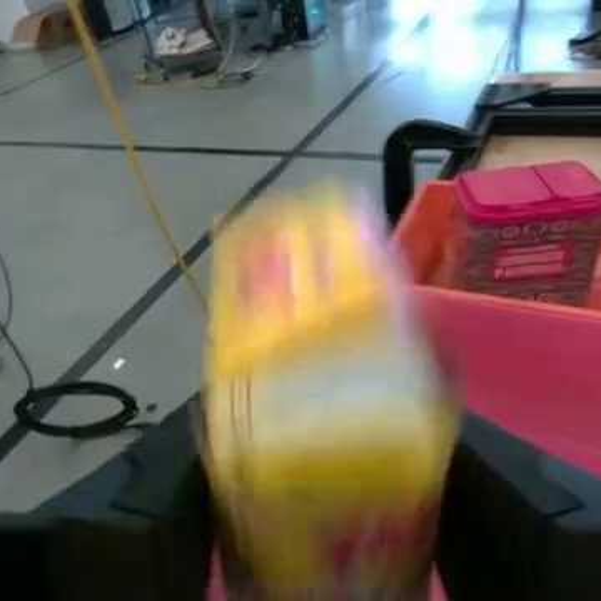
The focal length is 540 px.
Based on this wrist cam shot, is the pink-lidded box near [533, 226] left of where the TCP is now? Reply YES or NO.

NO

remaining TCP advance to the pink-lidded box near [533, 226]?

154mm

